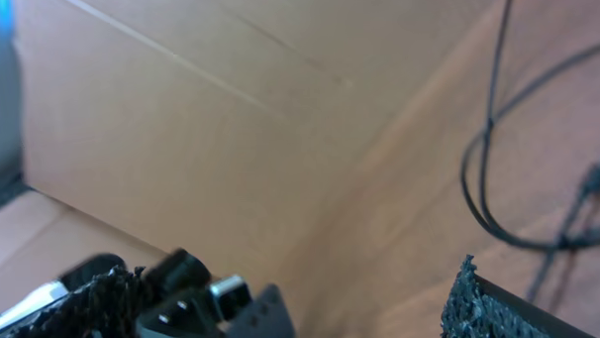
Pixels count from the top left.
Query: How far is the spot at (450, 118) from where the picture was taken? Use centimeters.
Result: 44.0
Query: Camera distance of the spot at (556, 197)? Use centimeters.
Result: 24.9
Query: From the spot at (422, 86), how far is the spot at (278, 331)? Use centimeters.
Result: 46.2
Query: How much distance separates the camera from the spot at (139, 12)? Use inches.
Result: 23.3
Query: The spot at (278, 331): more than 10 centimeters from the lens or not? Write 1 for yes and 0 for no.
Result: 1
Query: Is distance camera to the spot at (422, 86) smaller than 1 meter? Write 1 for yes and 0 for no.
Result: 1
